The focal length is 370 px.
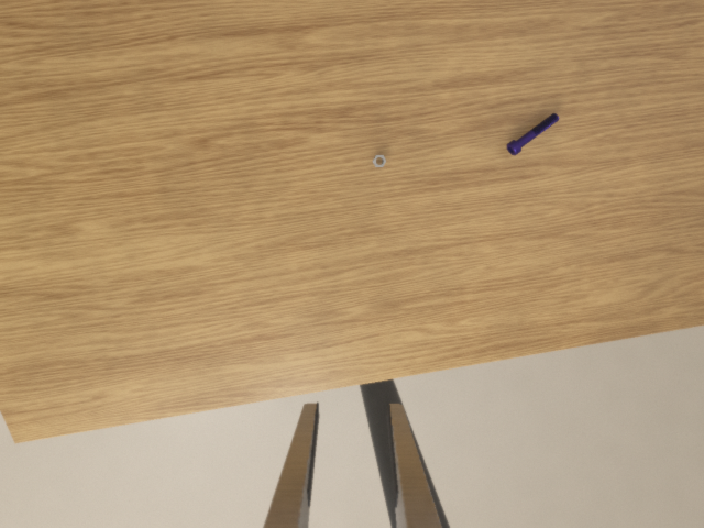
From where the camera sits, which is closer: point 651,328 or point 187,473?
point 651,328

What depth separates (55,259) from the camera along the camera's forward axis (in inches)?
12.11

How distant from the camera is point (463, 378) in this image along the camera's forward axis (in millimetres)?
1245

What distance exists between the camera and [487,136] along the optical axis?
32.0cm

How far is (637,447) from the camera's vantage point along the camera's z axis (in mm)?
1409

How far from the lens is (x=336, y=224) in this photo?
325 millimetres

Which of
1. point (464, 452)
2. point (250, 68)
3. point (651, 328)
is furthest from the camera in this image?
point (464, 452)

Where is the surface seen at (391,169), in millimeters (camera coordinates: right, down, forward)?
(33, -80, 318)

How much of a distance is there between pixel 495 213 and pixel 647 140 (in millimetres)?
151

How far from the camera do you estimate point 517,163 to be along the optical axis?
328mm

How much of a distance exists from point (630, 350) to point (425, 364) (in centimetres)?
129.3

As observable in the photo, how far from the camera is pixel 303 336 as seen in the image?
34.9cm

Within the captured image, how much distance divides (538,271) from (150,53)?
376mm

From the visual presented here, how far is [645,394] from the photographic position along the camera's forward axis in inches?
53.00

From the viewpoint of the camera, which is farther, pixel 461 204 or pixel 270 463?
pixel 270 463

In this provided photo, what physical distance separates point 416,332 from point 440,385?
3.188 ft

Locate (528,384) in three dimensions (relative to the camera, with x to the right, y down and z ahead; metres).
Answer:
(0.606, 0.413, 1.279)
